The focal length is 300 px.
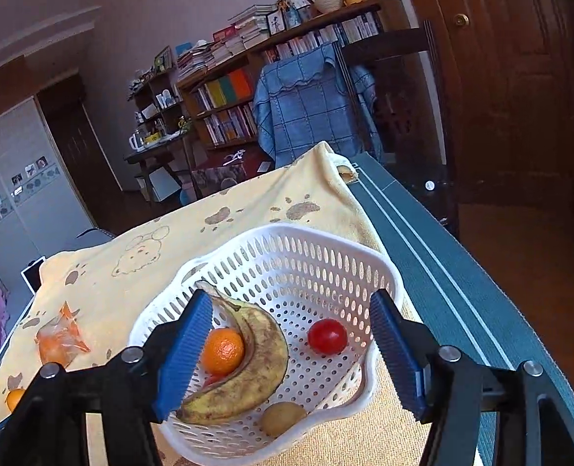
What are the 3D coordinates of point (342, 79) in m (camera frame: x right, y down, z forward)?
(0.222, -0.605, 1.080)

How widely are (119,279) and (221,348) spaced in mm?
297

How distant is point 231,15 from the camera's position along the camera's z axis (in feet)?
5.158

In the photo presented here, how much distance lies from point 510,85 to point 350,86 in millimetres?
750

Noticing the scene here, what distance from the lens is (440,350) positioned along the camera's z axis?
0.243 feet

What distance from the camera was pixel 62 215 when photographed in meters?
3.017

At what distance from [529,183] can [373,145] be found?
84.4cm

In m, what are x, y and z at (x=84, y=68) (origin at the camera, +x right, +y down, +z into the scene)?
(-3.309, -2.624, 3.567)

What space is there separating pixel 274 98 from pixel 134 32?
2.252m

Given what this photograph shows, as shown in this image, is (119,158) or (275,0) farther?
(119,158)

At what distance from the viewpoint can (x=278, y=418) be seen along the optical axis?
16.4cm

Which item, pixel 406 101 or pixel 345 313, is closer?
pixel 345 313

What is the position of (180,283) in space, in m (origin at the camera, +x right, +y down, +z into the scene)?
(-0.088, 0.043, 0.239)

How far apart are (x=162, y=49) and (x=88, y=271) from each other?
99.35 inches

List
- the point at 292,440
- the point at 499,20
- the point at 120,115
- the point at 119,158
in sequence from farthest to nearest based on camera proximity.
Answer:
the point at 119,158 > the point at 120,115 > the point at 499,20 > the point at 292,440

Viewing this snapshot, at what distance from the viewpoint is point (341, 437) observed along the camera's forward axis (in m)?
0.162

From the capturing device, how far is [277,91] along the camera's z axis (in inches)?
51.15

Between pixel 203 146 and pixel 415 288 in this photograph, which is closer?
pixel 415 288

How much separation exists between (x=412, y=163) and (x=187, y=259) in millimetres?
1037

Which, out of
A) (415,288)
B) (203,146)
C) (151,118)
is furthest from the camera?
(151,118)

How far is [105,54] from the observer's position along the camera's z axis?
293.1 centimetres

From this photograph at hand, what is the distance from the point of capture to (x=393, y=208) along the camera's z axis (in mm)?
362

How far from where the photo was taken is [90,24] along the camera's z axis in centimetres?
271.6
